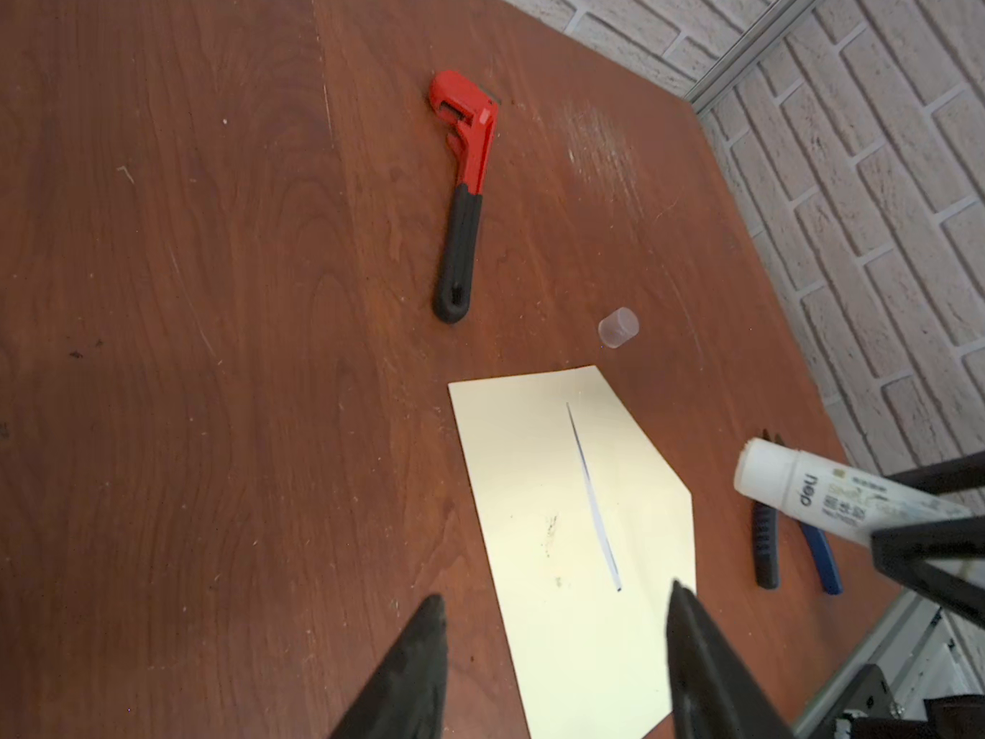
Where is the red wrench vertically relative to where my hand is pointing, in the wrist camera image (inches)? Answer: 0.7 up
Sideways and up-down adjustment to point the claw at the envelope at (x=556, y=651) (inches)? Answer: 0.0 to the right, 7.5 down
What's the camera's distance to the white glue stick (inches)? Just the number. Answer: 7.3
